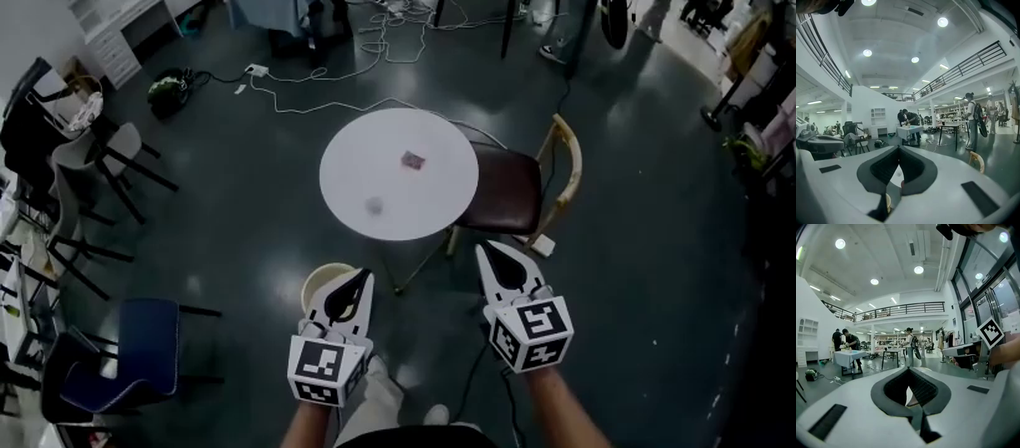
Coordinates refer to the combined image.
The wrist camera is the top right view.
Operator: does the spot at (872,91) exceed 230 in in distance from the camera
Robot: No.
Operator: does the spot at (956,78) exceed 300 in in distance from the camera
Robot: No.
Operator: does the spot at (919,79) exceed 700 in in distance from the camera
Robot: No.
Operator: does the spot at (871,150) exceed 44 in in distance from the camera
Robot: Yes.
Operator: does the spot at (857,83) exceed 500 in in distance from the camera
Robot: No.
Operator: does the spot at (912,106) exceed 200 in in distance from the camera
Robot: Yes.
